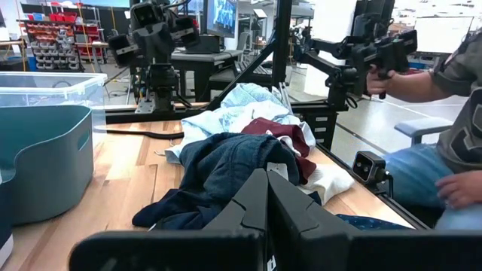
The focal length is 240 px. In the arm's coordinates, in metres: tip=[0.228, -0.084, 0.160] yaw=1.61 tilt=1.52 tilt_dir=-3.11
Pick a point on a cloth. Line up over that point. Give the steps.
Cloth: at (220, 159)
Going straight down, the gripper lands: below the image
Error right in the image ≈ -0.039 m
Error up in the image ≈ 0.225 m
Image right, in the arm's axes = (cos(yaw), sin(yaw)) = (cos(1.61), sin(1.61)) = (-0.039, 0.999)
Image up, in the arm's axes = (-sin(yaw), cos(yaw)) = (-0.999, -0.039)
Move = error right * image right + error up * image up = -0.039 * (-0.039, 0.999) + 0.225 * (-0.999, -0.039) = (-0.223, -0.048) m
Target = tip + move = (0.228, -0.084) + (-0.223, -0.048) = (0.005, -0.132) m
Length of the move = sqrt((-0.223)^2 + (-0.048)^2) = 0.228 m
Lined up before the move (within 0.02 m)? 0.228 >= 0.02, so no
